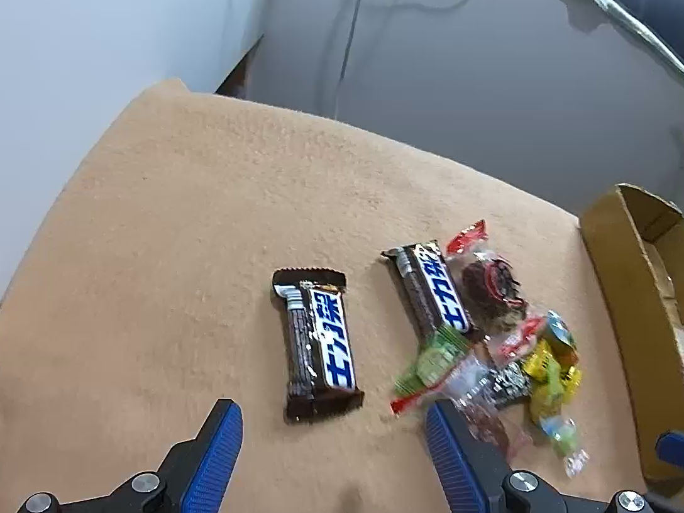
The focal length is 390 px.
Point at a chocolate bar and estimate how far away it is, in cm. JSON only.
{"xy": [322, 386], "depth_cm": 17.9}
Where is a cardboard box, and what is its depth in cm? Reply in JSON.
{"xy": [661, 256], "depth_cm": 33.4}
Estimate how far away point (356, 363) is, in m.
0.207
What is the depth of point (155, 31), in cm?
23.5
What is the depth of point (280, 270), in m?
0.212
